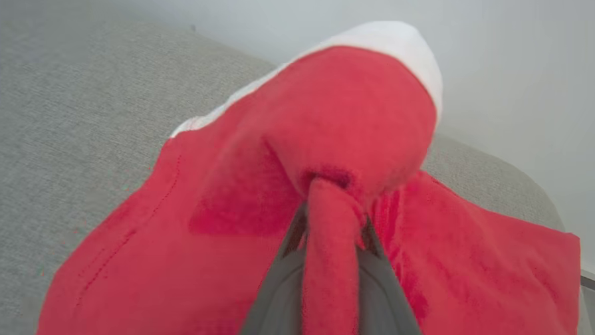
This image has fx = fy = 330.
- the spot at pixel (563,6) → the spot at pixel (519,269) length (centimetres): 30.8
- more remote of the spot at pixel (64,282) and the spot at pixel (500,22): spot at pixel (500,22)
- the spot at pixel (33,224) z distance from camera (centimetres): 18.9
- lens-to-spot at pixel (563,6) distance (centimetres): 32.7
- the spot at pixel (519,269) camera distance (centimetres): 19.9
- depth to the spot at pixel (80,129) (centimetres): 23.1
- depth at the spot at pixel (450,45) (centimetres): 39.4
